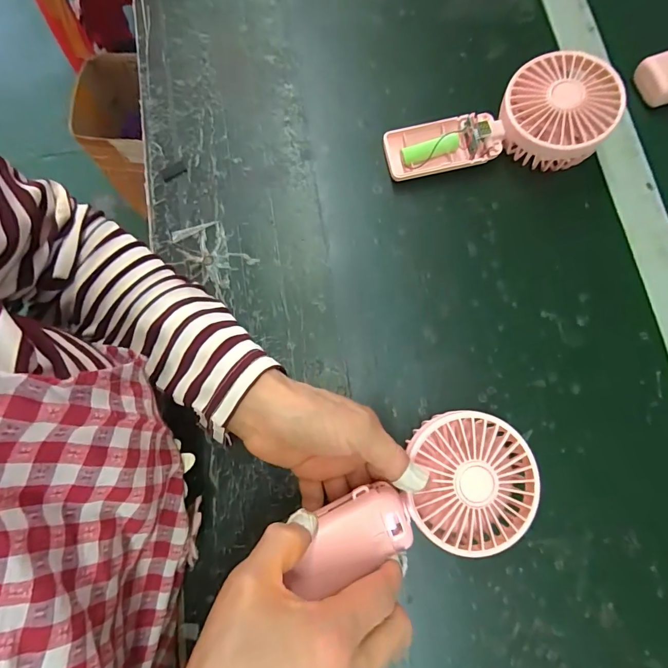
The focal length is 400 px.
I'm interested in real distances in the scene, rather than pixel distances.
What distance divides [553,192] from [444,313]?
14.9cm

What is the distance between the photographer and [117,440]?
0.613ft

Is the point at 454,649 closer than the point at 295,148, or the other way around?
the point at 454,649

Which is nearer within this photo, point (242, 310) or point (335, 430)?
point (335, 430)

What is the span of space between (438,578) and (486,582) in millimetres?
35

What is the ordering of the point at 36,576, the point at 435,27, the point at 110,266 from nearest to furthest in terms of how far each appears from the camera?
the point at 36,576 → the point at 110,266 → the point at 435,27

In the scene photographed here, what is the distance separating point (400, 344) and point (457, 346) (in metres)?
0.045

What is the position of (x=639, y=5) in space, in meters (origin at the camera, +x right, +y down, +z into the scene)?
(0.377, -0.404, 0.487)

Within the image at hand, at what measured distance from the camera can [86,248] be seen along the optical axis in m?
0.263

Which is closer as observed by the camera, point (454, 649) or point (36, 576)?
point (36, 576)

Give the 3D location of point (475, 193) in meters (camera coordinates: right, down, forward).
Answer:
(0.123, -0.123, 0.346)

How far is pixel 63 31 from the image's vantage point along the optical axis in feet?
2.741

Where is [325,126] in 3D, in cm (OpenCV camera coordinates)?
(-0.8, -18.7, 35.7)

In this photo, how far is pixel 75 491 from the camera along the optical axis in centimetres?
17.5

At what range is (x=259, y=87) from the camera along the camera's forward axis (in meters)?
0.367

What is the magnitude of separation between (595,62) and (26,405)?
17.15 inches

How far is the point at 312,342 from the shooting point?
31.8 centimetres

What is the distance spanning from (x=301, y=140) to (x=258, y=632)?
0.358 m

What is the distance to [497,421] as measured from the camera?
0.862 ft

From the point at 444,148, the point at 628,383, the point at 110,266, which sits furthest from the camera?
the point at 444,148

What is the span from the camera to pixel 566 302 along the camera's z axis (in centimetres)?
32.2

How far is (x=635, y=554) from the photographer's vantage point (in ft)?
0.927

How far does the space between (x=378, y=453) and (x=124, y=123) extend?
1.145 meters
